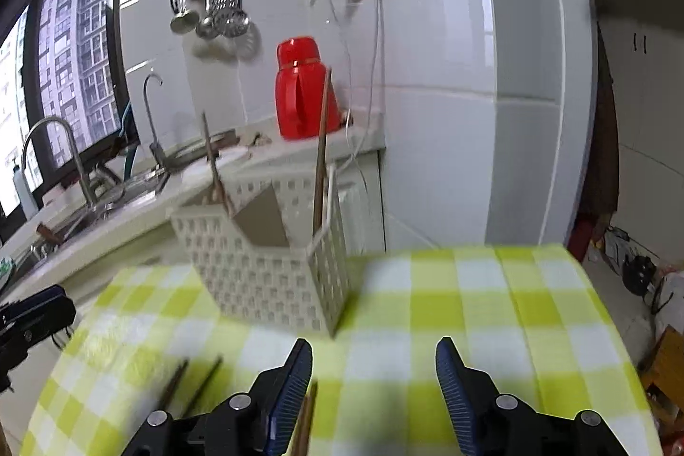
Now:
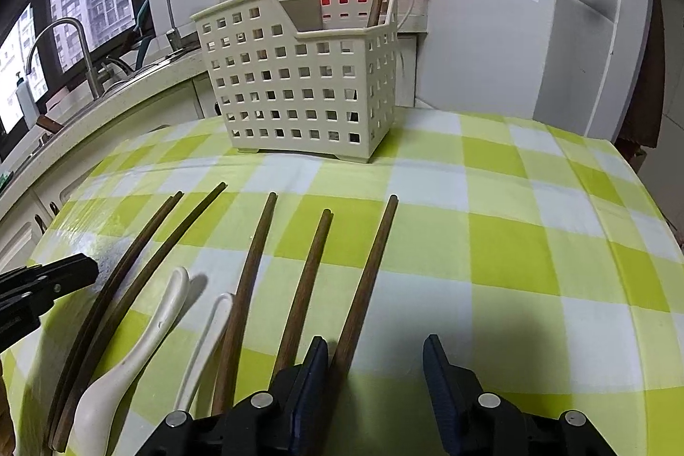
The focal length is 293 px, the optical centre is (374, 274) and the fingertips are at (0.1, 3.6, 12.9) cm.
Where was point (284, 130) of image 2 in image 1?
[261, 313]
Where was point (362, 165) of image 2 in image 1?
[326, 342]
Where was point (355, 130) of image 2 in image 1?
[316, 319]
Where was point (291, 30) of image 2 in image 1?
[249, 246]
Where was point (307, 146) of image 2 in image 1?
[281, 325]
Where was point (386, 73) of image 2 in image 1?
[336, 259]
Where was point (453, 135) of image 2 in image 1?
[403, 292]
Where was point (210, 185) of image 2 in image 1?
[211, 354]
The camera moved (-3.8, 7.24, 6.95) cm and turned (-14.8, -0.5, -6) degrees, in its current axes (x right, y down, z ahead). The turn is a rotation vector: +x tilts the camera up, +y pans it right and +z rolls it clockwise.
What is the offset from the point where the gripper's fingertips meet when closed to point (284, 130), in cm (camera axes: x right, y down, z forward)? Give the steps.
Match in image 1: (261, 313)
Lens distortion: too large to triangulate
Depth by eye ≈ 21.1 cm
Right of the camera ≈ -7.4 cm
Down from the camera ≈ -11.8 cm
From the fingertips = (right, down, depth) - fingertips = (-7.4, -11.8, 21.1) - (0.1, 3.6, 12.9) = (-7.5, -15.4, 8.2) cm
Is that point where the fingertips would close? no
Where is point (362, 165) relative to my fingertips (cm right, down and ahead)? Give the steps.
Match in image 1: (326, 342)
Lens distortion: too large to triangulate
Depth by eye ≈ 21.8 cm
Right of the camera ≈ -1.0 cm
Down from the camera ≈ -8.6 cm
From the fingertips = (right, down, depth) - fingertips = (-1.0, -8.6, 21.8) - (0.1, 3.6, 12.9) = (-1.1, -12.2, 8.9) cm
Is that point where the fingertips would close? no
